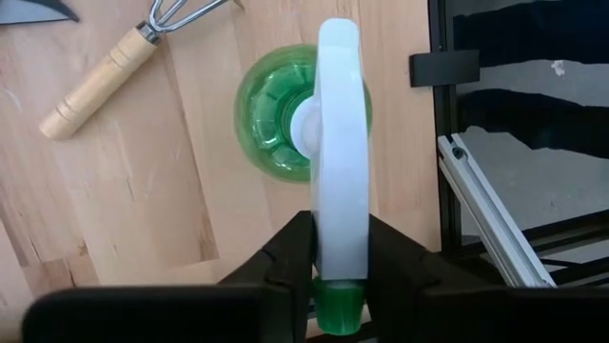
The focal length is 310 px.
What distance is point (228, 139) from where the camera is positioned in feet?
0.763

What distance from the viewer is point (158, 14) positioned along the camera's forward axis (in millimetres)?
207

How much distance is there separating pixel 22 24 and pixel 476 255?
0.378 m

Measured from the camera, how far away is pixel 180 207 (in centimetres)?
23.6

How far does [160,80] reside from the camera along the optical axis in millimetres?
215

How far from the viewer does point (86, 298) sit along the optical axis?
1.39 inches

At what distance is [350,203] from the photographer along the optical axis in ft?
0.287

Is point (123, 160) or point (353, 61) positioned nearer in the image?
point (353, 61)

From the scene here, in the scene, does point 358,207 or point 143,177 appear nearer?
point 358,207

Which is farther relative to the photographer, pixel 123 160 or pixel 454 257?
pixel 454 257

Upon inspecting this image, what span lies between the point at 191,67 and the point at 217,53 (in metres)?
0.020

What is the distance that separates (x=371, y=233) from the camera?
0.086 m

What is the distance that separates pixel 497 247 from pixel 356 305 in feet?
0.599

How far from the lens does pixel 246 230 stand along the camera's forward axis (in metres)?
0.249

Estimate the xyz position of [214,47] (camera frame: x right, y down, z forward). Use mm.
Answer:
(-66, -90, 218)

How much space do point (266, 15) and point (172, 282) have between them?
217 millimetres

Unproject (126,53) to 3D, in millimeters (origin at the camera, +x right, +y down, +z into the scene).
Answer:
(-113, -75, 190)

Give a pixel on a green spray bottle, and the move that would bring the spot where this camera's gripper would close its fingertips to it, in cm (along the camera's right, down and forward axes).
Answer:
(276, 123), offset (-2.7, -4.7, 5.7)
